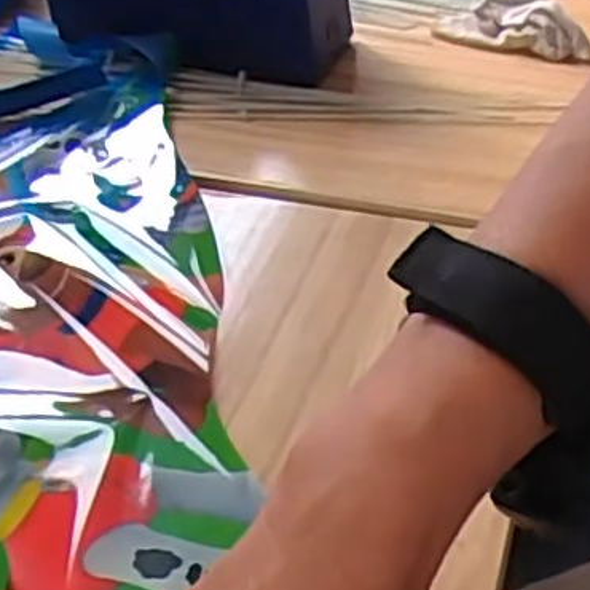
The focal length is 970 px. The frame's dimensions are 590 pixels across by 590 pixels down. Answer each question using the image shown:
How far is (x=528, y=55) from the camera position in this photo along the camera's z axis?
624 millimetres

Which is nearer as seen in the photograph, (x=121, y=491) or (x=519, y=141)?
(x=121, y=491)

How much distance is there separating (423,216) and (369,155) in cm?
6.1

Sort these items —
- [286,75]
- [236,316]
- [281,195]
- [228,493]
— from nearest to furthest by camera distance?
[228,493] < [236,316] < [281,195] < [286,75]

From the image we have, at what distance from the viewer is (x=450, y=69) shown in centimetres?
62.2

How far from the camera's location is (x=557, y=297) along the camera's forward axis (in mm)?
253

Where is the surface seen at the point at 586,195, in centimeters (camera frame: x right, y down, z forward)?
(7.9, -2.7, 25.7)

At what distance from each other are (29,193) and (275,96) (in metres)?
0.163

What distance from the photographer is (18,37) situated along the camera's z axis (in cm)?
67.4

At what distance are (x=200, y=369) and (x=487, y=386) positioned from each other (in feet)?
0.794

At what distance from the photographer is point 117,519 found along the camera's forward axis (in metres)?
0.410

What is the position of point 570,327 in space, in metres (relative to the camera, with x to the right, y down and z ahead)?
(0.074, 0.009, 0.257)

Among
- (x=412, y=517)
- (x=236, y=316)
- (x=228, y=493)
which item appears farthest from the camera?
(x=236, y=316)

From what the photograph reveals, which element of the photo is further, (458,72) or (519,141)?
(458,72)

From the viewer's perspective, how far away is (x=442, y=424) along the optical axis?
0.248 meters

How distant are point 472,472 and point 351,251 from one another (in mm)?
273

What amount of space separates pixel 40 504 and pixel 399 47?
38.7 cm

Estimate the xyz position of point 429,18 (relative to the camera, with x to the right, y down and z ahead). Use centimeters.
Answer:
(9.4, -19.3, 66.7)

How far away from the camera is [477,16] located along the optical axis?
0.651 m

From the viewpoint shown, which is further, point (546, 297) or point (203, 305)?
point (203, 305)

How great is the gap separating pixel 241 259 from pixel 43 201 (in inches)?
4.98

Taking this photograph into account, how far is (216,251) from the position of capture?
0.521 meters

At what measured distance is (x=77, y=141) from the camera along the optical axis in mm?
607
